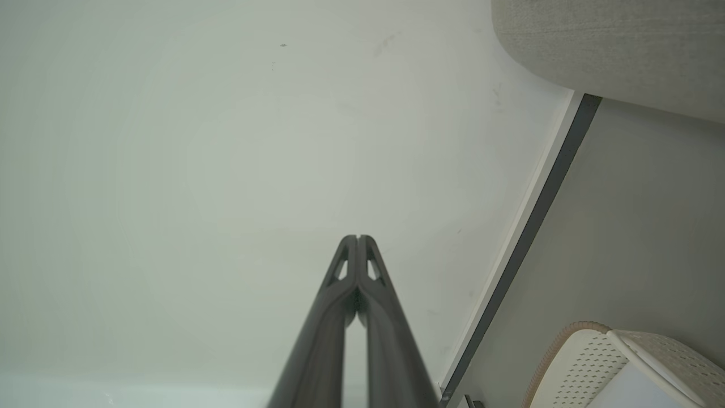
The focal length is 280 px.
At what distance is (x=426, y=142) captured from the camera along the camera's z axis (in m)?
0.533

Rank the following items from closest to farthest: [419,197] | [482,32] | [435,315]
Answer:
[482,32]
[419,197]
[435,315]

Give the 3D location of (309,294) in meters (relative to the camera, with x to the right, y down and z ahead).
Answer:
(-0.135, 0.179, 0.716)

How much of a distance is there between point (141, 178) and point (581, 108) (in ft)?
2.853

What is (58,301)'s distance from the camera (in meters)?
0.681

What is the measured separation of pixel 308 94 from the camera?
48.5cm

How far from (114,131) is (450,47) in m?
0.622

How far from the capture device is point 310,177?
56.1 centimetres

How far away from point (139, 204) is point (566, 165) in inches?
35.39

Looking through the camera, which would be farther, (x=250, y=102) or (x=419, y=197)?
(x=419, y=197)

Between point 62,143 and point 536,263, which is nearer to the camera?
point 62,143

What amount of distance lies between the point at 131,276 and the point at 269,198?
42.4cm

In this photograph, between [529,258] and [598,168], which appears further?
[529,258]

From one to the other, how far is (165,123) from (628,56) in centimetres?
63.8

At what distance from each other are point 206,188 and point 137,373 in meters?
0.738

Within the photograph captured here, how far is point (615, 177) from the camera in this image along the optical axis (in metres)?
0.491

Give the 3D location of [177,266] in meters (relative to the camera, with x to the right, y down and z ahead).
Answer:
(-0.443, 0.097, 0.657)

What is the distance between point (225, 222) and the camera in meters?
0.607

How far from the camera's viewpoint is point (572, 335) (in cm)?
37.8

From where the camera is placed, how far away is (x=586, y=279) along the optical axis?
0.535 m

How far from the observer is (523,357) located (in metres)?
0.687

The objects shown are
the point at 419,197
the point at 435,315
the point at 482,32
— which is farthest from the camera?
the point at 435,315

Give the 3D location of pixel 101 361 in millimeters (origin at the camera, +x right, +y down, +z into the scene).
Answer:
(-806, 422, 816)
